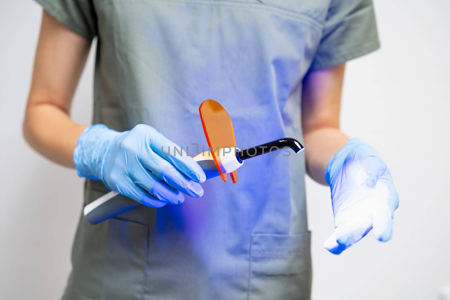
The breadth of the white handle of curing light is about 0.03 m.
The width of the blue nitrile glove @ (x=138, y=164) is 0.08 m.
Taking its longest dimension, the white handle of curing light measures about 0.20 m.
Physically, the orange light shield is about 0.09 m in length.
